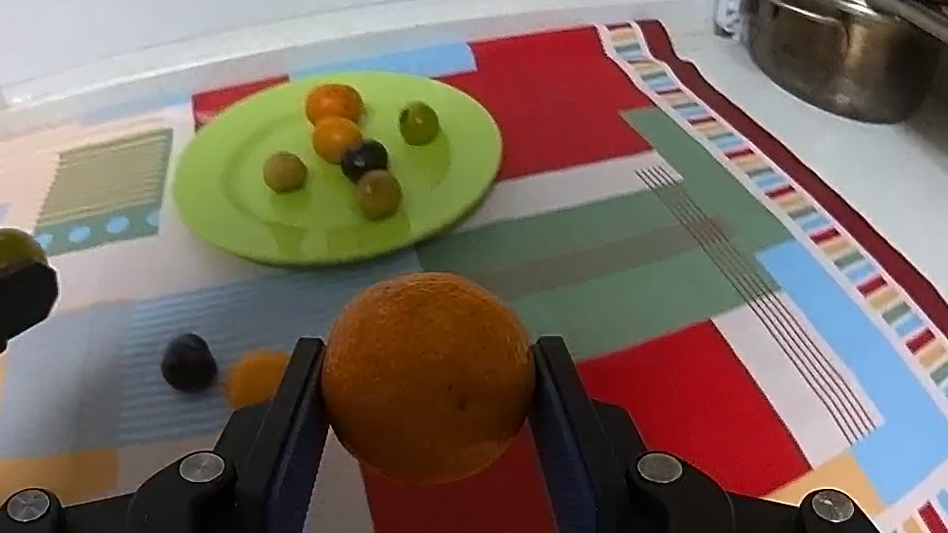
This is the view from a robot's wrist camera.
To get to the large orange at <428, 372>, must the round lime-green plate at <226, 204> move right or left in the picture?
right

If the large orange at <428, 372> were slid to the round lime-green plate at <226, 204>, which way would it move in the image, down or up?
up

From this view, does the large orange at <428, 372> appear wider than 6 centimeters?
nope

to bring the round lime-green plate at <226, 204> to the large orange at <428, 372>, closer to camera or farther from camera?
closer

